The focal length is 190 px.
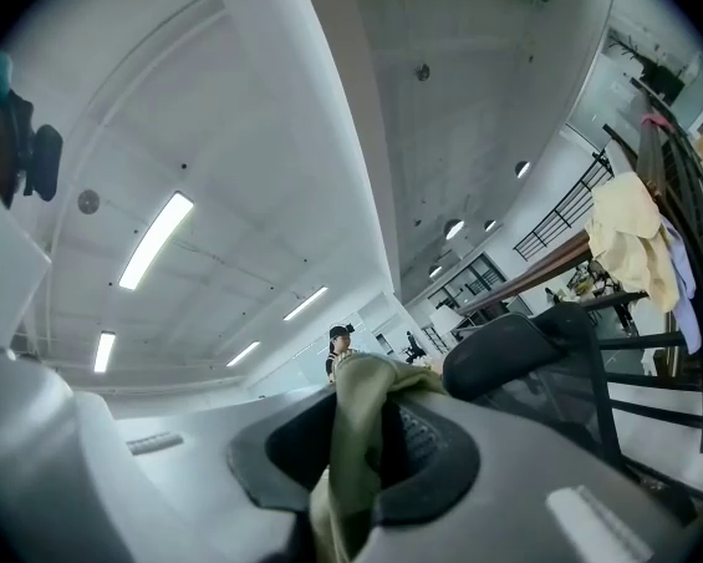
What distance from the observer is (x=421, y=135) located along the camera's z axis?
98.61 inches

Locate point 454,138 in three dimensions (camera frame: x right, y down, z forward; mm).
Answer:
(1899, -2694, 2782)

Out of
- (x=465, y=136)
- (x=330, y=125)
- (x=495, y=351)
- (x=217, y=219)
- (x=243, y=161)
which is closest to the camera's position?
(x=495, y=351)

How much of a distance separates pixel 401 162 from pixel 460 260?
189.15 inches

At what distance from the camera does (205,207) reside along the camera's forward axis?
210.6 cm

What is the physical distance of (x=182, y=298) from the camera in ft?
9.37

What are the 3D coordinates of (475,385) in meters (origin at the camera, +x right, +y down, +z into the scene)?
(0.355, 0.295, 0.430)

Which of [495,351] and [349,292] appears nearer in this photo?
[495,351]

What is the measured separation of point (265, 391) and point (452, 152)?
7333mm

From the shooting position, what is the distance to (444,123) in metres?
2.44

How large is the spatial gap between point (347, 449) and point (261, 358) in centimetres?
599.3

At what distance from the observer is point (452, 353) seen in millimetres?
510

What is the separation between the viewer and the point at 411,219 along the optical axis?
434.8cm

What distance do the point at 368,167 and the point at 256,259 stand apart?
2.97m

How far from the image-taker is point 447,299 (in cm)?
625.3

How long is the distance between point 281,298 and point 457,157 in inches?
213.24

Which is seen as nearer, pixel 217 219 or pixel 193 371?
pixel 217 219

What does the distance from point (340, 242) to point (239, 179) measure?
9.071 ft

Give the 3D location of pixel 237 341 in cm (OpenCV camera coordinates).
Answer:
(-342.9, 176.8, 497.0)

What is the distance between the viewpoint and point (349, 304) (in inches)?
197.41

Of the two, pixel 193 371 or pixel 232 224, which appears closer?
pixel 232 224

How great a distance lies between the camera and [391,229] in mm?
2162

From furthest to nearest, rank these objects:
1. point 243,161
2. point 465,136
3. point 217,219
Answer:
1. point 465,136
2. point 217,219
3. point 243,161
